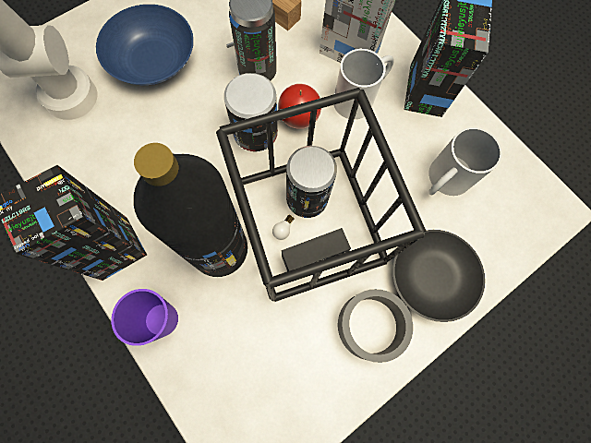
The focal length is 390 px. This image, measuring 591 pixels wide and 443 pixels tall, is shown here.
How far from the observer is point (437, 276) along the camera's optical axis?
59.3 centimetres

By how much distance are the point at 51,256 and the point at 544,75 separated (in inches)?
67.39

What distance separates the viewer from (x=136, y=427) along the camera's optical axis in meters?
1.118

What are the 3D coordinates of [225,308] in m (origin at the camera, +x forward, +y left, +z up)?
(0.575, 0.102, -0.127)

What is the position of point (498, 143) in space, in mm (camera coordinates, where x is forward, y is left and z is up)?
(561, -288, 111)

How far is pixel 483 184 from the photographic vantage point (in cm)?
64.2

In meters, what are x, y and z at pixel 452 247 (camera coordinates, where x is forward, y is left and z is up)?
(0.598, -0.238, -0.040)

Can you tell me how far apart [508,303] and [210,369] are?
3.456 feet

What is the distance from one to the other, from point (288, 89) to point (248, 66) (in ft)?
0.256

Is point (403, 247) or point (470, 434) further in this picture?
point (470, 434)

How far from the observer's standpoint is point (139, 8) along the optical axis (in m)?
0.677

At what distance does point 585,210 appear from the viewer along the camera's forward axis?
2.076 feet

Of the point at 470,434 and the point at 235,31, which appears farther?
the point at 470,434

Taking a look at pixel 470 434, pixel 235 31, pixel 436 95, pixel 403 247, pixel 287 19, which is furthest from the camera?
pixel 470 434

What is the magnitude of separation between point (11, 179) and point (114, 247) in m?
1.096

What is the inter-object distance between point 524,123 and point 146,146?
4.923 ft

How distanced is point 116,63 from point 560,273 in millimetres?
1380

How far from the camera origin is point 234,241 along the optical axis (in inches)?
18.69

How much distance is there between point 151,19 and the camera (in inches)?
27.17

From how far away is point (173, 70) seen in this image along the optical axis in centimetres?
67.8

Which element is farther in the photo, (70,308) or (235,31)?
(70,308)

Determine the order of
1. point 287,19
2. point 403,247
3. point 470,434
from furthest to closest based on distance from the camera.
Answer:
point 470,434 > point 287,19 > point 403,247

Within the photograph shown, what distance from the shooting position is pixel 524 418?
1.151 metres
